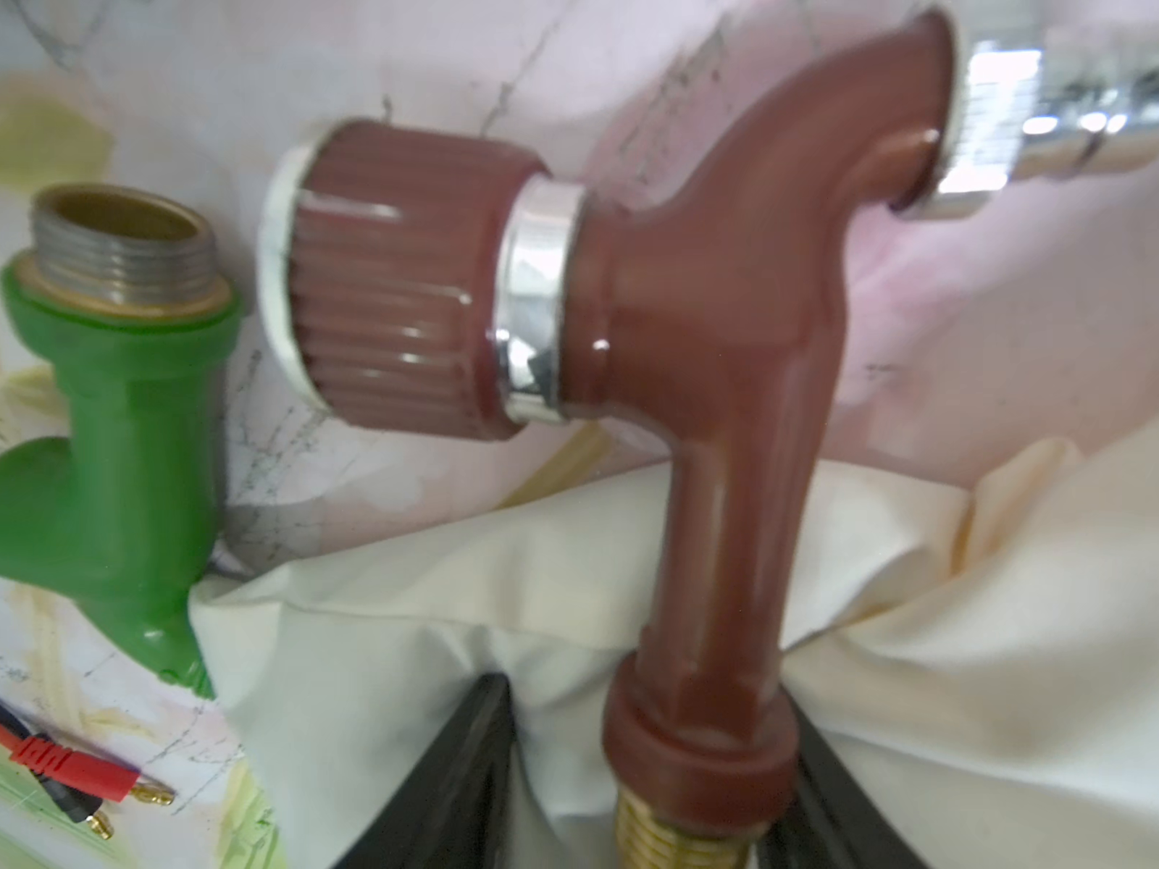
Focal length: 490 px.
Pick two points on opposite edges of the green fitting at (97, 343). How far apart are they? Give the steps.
True span ≈ 8.1 cm
Edge pixels: (77, 604), (110, 186)
Span in pixels = sqrt((110 - 77)^2 + (604 - 186)^2) = 419 px
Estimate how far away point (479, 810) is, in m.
0.078
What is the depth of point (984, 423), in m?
0.091
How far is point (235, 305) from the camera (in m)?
0.086
